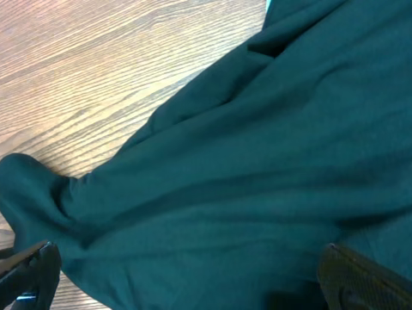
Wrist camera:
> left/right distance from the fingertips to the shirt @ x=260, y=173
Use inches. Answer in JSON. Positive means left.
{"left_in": -3}
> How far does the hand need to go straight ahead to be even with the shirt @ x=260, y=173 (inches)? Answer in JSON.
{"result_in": 6}
